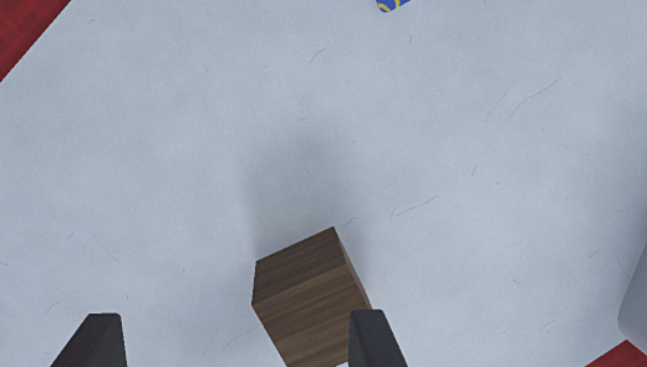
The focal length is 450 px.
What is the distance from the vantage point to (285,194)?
0.192m

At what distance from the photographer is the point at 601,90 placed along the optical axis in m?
0.194

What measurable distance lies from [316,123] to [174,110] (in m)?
0.058

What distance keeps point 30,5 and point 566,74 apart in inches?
8.30

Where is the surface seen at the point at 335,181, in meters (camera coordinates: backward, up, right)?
(-0.193, 0.001, 0.004)

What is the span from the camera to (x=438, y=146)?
193mm

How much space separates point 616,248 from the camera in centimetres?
21.4

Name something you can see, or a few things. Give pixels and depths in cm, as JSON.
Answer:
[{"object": "block", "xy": [309, 302], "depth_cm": 16.4}]

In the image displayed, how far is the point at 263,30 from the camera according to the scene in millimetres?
174

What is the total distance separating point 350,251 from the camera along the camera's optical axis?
20.2 cm

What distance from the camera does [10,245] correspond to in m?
0.185

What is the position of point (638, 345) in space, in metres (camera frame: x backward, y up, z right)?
(-0.214, -0.073, 0.140)

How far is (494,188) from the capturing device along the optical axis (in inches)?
7.90
